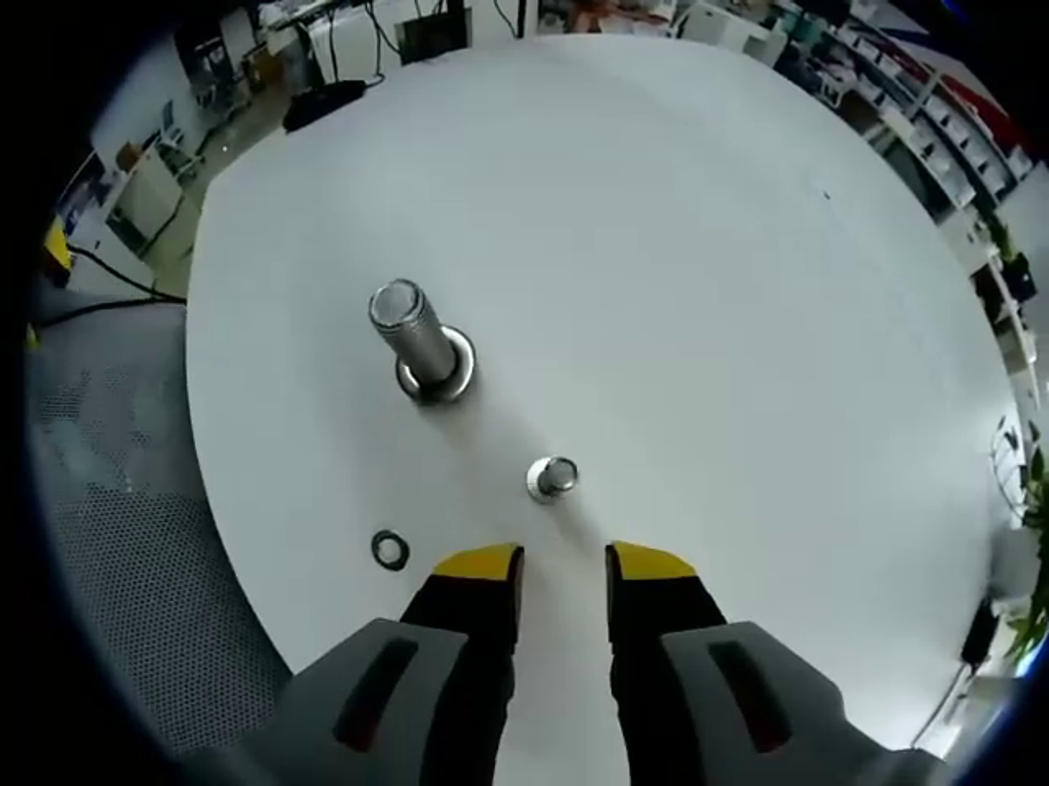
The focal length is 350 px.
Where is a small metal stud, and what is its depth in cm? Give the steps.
Location: (551, 478)
Endpoints: (527, 489), (575, 465)
Apparent span = √((575 − 527)² + (489 − 465)²) = 54 px
Real span ≈ 2.3 cm
Depth = focal length × real span ÷ apparent span = 350 × 2.3 ÷ 54 = 14.9 cm
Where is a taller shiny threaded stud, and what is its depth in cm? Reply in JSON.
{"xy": [420, 341], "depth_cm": 10.7}
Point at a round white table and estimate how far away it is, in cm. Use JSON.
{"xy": [690, 248], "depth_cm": 19.1}
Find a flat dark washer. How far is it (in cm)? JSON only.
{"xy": [389, 549], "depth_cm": 13.2}
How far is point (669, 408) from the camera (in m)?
0.160
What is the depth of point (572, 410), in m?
0.156
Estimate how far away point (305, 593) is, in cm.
12.0
